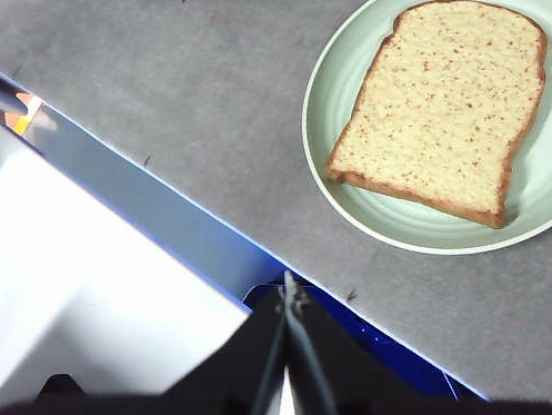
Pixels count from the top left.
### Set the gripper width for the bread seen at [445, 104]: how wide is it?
~4.3 inches

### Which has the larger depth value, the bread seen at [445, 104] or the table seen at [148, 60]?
the table

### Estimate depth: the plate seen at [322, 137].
~14.2 inches

